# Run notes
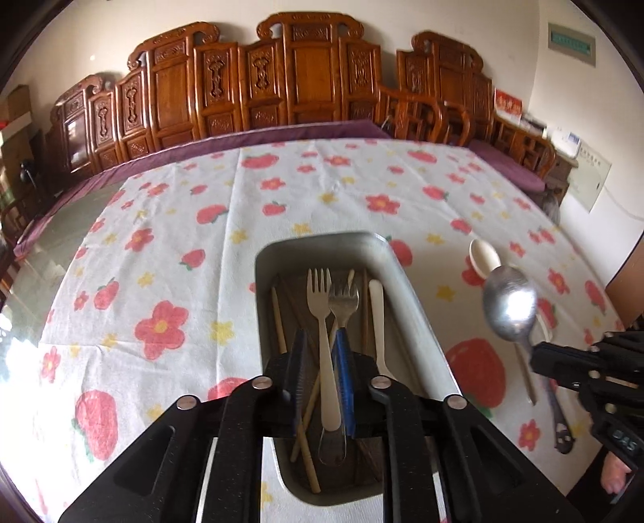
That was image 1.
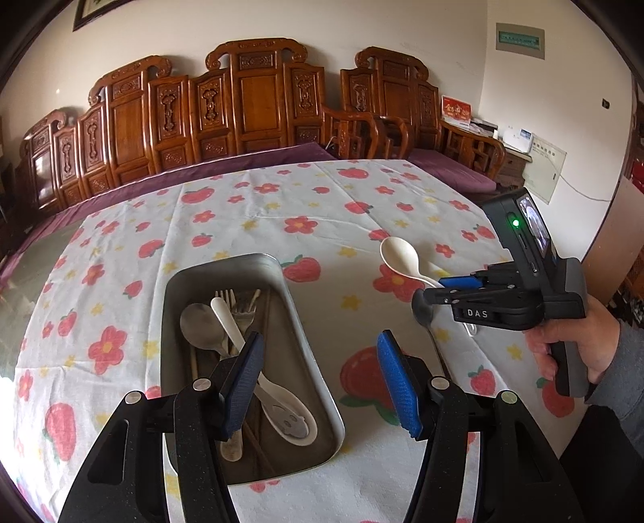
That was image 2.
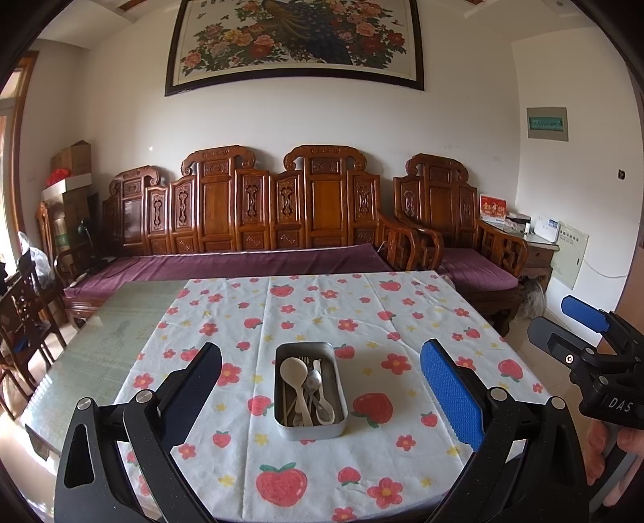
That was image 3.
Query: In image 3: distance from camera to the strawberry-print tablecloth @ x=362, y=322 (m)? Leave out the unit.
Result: 0.678
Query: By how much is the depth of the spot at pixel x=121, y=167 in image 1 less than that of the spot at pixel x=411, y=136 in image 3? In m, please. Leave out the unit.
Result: 0.575
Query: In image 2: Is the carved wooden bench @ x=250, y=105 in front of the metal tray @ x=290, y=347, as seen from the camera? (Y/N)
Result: N
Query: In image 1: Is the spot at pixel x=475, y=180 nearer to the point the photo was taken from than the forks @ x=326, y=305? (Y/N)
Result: N
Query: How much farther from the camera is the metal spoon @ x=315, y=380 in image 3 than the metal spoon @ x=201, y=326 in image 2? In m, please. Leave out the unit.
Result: 0.246
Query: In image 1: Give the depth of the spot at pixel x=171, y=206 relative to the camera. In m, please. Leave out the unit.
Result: 0.364
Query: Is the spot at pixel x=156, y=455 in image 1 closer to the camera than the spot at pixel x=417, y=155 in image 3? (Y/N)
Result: Y
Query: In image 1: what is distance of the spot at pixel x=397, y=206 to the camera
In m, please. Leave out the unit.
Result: 0.362
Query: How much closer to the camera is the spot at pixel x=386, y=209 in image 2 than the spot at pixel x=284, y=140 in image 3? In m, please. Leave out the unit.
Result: 0.951
